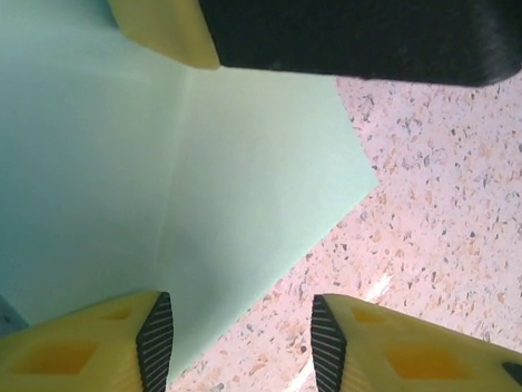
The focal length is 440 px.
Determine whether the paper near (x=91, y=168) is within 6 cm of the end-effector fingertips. Yes.
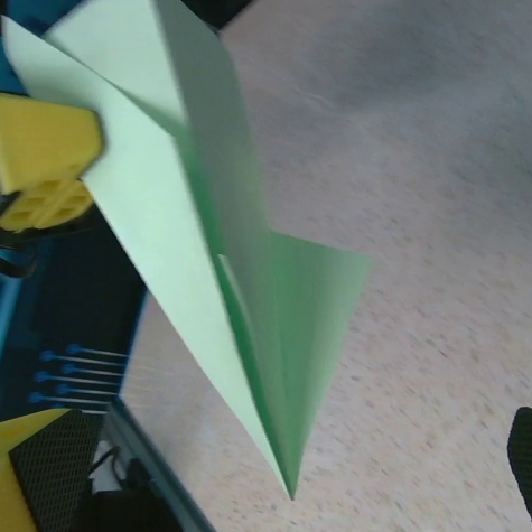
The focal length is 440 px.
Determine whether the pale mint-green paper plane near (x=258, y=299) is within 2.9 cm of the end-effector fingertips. No.
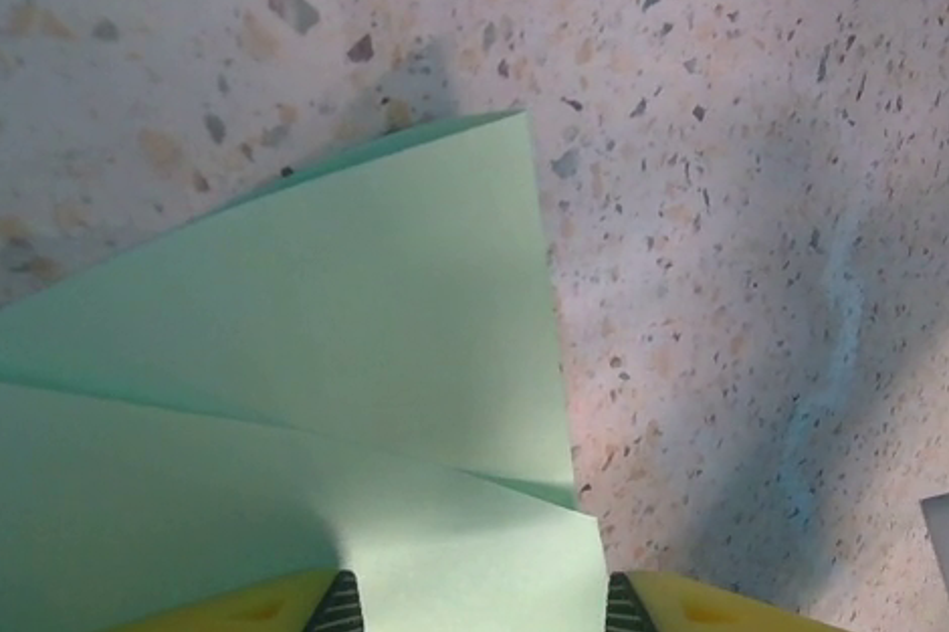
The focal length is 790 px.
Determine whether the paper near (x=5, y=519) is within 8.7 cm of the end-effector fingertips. Yes.
